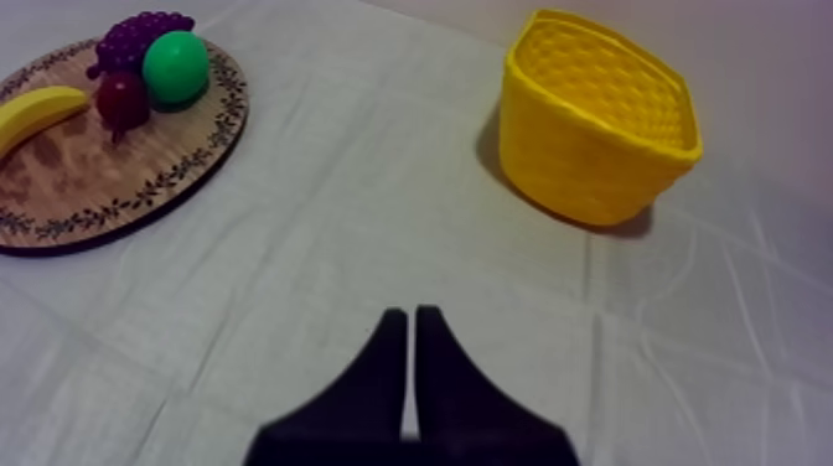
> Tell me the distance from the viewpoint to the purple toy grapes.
Approx. 35.4 centimeters
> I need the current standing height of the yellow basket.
Approx. 10.5 centimeters
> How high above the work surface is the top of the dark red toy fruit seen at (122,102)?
Approx. 4.2 centimeters
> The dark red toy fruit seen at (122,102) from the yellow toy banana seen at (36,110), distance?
Approx. 9.1 centimeters
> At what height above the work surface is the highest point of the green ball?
Approx. 6.0 centimeters
